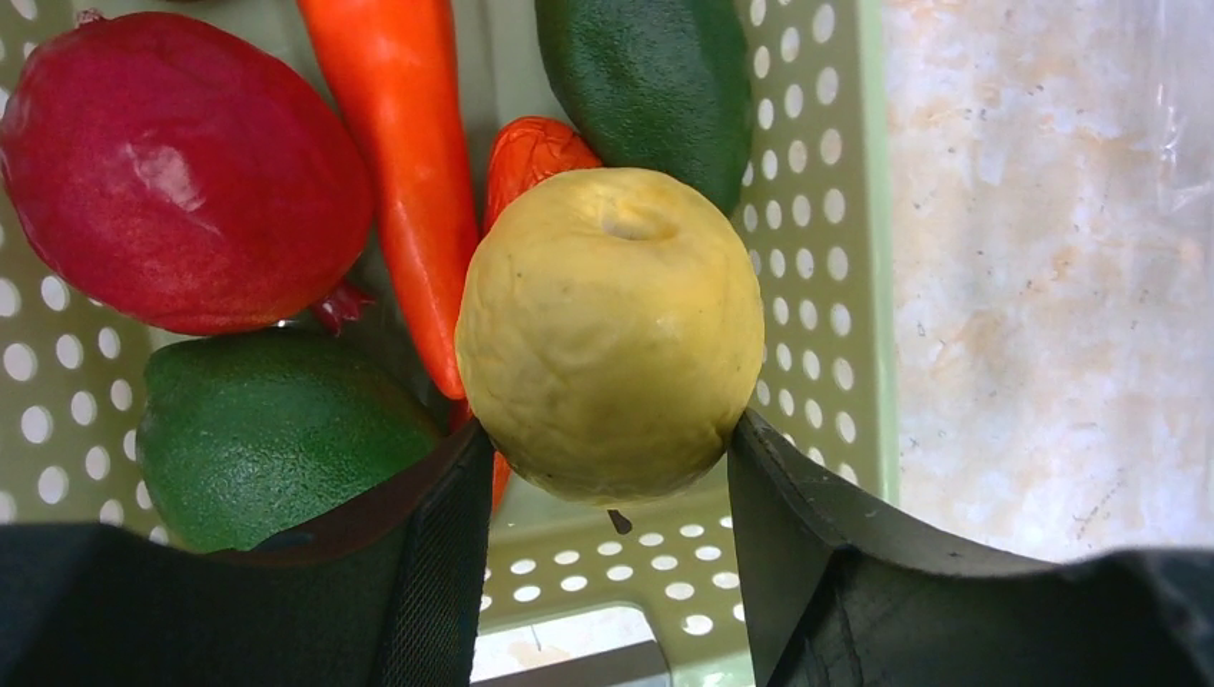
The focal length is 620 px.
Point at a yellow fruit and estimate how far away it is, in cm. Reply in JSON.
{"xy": [609, 329], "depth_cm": 11.0}
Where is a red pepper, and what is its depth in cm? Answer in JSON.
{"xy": [381, 39], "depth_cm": 16.0}
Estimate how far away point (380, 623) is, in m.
0.070
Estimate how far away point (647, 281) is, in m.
0.111
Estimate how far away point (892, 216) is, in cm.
24.0
